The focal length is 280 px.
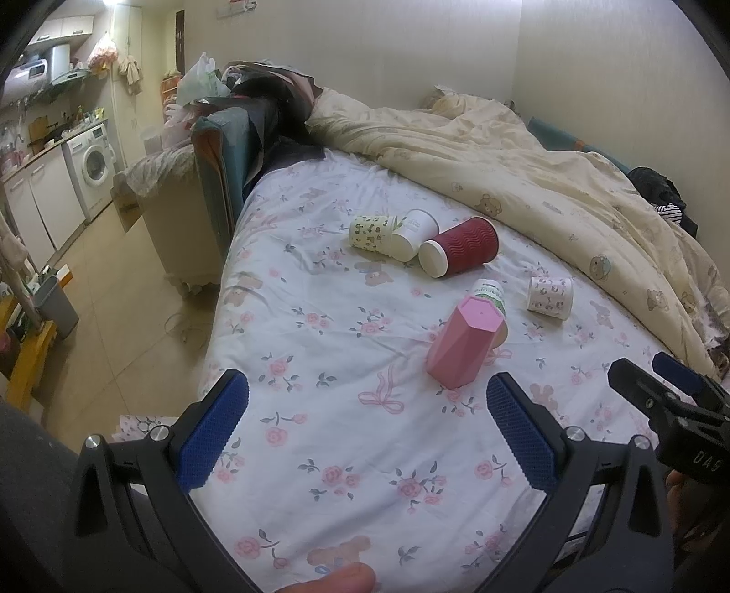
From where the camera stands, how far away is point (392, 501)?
19.6 cm

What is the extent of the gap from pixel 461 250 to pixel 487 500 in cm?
34.4

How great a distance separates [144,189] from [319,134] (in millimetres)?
661

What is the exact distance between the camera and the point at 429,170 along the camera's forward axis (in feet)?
2.182

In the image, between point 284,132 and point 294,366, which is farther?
point 284,132

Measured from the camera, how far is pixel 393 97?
135.3 cm

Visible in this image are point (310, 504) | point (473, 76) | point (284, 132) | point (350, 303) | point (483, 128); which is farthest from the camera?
point (473, 76)

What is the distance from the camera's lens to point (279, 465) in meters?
0.205

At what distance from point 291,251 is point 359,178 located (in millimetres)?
354

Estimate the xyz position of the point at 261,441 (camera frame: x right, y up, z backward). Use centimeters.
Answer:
(-9.7, -13.6, -21.9)

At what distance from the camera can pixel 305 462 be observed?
21.4 centimetres

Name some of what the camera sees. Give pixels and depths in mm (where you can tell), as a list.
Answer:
- tiled floor [119, 292]
- grey bin [59, 306]
- pink faceted cup [461, 345]: 266 mm
- green-printed paper cup [491, 297]
- floral bed sheet [347, 456]: 226 mm
- bear-print cup [550, 297]: 362 mm

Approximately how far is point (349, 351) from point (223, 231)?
41.6 centimetres

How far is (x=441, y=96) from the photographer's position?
122.5cm

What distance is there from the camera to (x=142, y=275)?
1056mm

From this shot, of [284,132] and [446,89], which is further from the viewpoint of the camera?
[446,89]

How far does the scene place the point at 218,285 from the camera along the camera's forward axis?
1.027 metres

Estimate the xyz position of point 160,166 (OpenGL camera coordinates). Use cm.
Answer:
(-56.4, 34.4, -55.6)
